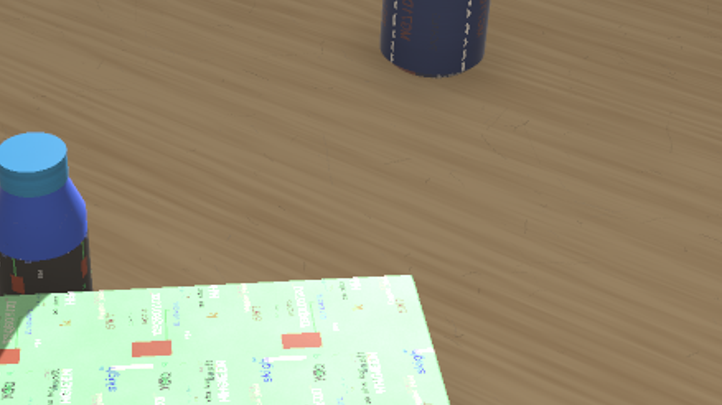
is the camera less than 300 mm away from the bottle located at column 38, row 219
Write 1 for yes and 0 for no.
0
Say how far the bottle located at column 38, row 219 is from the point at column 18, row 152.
30 mm
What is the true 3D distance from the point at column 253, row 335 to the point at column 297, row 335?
18 mm
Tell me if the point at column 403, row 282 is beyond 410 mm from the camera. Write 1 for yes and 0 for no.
1
